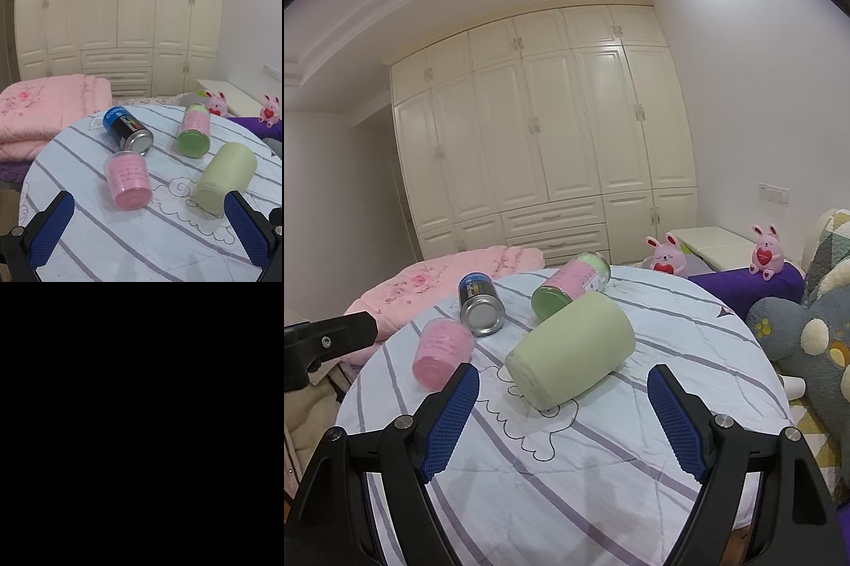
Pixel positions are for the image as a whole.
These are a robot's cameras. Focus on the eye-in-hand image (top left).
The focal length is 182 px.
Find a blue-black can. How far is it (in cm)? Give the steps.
Location: (127, 130)
Edge pixels: (116, 143), (137, 120)
Apparent span = √((137 − 116)² + (143 − 120)²) = 31 px
Physical span ≈ 5.9 cm
Distance from the camera = focal length × physical span ÷ apparent span = 182 × 5.9 ÷ 31 = 34.6 cm
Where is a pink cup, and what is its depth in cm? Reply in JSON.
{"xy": [128, 179], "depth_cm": 23.2}
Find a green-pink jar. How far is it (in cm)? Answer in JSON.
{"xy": [195, 130], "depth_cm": 32.2}
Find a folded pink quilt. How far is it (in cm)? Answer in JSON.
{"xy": [34, 120], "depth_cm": 75.0}
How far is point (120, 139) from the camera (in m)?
0.328
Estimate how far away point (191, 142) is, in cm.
33.2
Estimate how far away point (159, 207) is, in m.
0.254
